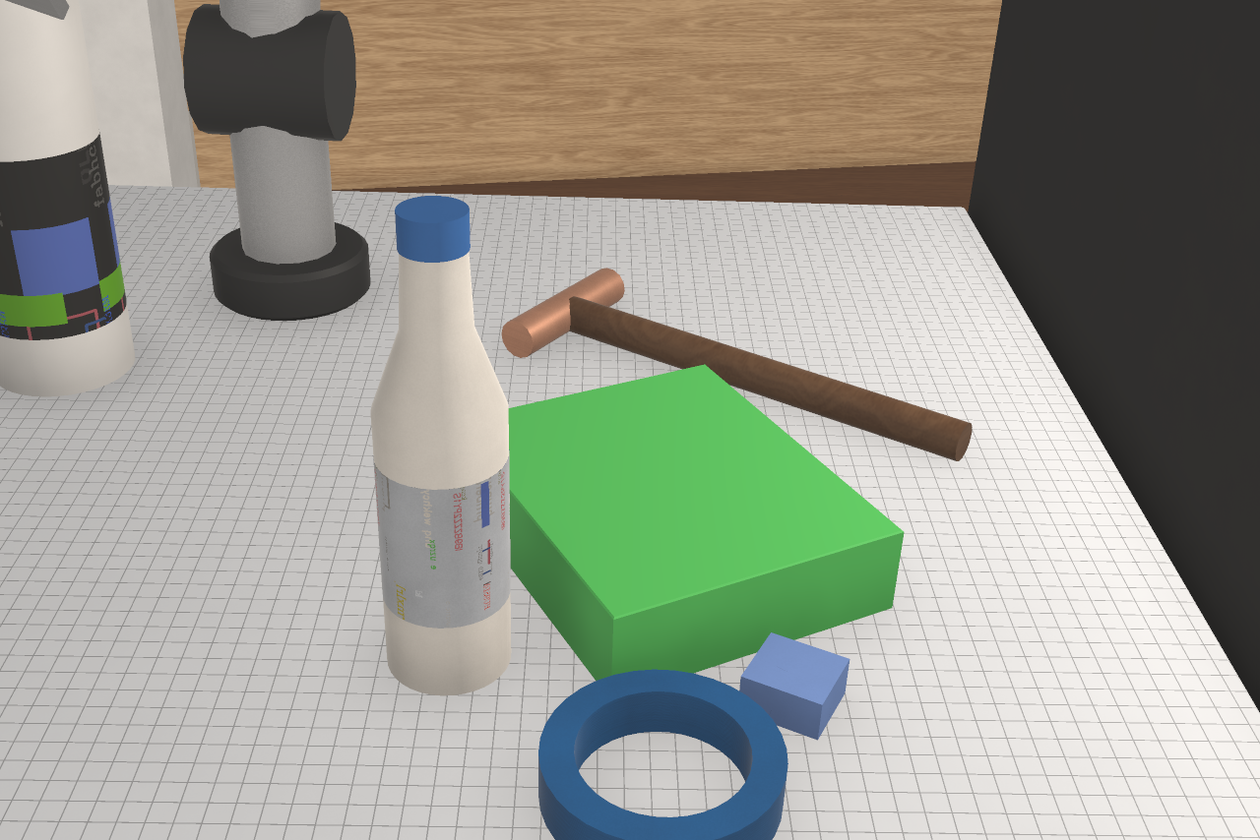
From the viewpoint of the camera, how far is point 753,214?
120.1 cm

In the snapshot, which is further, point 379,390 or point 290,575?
point 290,575

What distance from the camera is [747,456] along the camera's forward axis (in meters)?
0.766

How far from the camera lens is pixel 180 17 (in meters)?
2.824

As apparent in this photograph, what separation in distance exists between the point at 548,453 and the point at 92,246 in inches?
12.96

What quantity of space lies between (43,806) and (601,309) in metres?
0.500

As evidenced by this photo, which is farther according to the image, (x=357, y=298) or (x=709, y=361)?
(x=357, y=298)

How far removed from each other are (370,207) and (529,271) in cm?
18.5

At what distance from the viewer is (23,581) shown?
2.397ft

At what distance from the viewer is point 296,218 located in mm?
984

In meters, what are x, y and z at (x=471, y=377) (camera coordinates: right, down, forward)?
(-0.067, -0.018, 0.598)

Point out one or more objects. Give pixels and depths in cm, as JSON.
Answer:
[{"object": "box", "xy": [685, 526], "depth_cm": 70.7}]

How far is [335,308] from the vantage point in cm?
100.6

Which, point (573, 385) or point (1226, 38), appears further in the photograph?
point (573, 385)

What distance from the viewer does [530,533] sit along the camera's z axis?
0.715m

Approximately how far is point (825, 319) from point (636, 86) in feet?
7.111

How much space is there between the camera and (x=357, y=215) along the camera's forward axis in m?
1.170

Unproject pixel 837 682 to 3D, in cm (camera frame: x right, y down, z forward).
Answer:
(9.5, 12.1, 65.4)
